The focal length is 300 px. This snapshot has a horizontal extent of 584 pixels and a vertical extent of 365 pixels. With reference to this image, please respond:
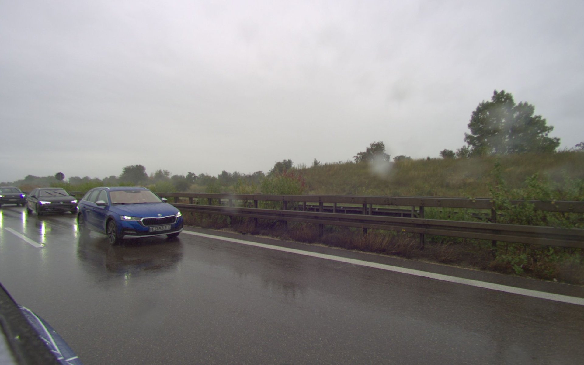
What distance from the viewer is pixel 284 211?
867cm

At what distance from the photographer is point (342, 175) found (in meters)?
41.5

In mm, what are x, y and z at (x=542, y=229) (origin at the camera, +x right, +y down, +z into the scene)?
(4169, 770, 4968)

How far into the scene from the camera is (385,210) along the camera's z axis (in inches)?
383

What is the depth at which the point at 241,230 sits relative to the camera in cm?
953

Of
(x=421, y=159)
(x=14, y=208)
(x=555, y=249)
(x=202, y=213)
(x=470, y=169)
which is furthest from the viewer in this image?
(x=421, y=159)

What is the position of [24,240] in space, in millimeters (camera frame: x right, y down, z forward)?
(-7667, 1664, 8854)

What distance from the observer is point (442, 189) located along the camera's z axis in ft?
95.5

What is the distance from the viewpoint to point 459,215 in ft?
23.7

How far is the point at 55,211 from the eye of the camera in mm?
16562

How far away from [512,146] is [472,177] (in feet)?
52.6

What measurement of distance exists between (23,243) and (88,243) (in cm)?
176

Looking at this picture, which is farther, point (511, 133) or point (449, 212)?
point (511, 133)

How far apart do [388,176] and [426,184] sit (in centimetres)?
551

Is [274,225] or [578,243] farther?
[274,225]

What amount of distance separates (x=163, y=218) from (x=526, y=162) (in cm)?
3379

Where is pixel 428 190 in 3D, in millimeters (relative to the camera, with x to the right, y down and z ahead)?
(13918, 846, 29935)

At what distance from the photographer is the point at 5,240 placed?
9.01m

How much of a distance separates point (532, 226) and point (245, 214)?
7207 mm

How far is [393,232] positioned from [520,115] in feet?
150

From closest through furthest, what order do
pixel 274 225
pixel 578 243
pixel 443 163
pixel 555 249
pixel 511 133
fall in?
pixel 578 243, pixel 555 249, pixel 274 225, pixel 443 163, pixel 511 133

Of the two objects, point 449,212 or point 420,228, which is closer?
point 420,228

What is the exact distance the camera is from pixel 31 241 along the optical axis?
8623mm
